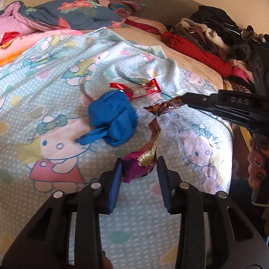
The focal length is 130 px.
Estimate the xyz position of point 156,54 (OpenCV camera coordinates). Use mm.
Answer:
(76, -271, 369)

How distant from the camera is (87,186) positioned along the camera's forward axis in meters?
0.075

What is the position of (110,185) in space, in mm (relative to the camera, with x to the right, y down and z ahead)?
(-16, 34, 79)

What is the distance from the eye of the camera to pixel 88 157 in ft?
0.411

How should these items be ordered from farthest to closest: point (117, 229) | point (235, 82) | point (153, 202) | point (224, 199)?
point (235, 82) > point (153, 202) > point (117, 229) > point (224, 199)

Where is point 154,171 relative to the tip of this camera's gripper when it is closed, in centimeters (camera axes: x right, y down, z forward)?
(1.8, 0.9, 0.5)

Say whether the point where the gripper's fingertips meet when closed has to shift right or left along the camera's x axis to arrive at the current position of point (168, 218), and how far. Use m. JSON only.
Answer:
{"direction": "right", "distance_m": 0.030}

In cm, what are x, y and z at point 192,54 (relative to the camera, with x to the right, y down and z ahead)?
(34.7, -47.9, 60.2)

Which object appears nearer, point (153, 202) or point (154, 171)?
point (153, 202)

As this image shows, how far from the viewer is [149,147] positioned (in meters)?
0.120

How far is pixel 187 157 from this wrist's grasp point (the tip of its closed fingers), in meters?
0.072

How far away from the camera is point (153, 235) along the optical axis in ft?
0.308

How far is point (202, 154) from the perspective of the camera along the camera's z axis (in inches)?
6.61

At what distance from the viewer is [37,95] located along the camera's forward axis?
0.146 metres

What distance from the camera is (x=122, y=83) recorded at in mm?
222

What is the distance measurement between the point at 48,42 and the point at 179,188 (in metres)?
0.401

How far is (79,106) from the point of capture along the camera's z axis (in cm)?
16.4

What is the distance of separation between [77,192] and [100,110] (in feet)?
0.304

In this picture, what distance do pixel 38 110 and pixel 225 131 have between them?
35.9 cm

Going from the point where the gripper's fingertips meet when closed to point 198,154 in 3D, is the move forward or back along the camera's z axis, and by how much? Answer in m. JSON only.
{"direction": "forward", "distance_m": 0.035}

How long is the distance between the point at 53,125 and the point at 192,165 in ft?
0.602

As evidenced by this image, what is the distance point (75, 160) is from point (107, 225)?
0.071 metres

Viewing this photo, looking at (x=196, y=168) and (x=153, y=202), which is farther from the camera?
(x=196, y=168)

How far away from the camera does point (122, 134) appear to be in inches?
5.46

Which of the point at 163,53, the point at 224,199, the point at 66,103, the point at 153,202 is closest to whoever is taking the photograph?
the point at 224,199

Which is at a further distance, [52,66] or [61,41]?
[61,41]

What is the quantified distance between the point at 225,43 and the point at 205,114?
882 millimetres
